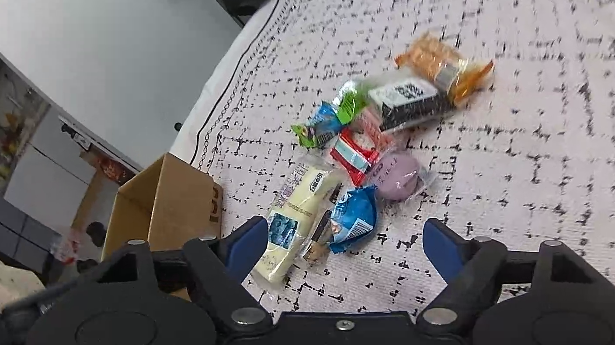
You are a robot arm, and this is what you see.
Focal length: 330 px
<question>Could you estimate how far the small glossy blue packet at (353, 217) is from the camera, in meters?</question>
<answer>about 0.236 m</answer>
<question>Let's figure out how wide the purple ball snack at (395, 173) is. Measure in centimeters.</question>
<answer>about 3.9 cm</answer>
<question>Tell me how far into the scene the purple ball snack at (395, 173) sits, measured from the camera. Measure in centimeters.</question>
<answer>about 24.1 cm</answer>
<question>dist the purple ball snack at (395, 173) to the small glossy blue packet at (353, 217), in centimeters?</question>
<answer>about 4.5 cm</answer>
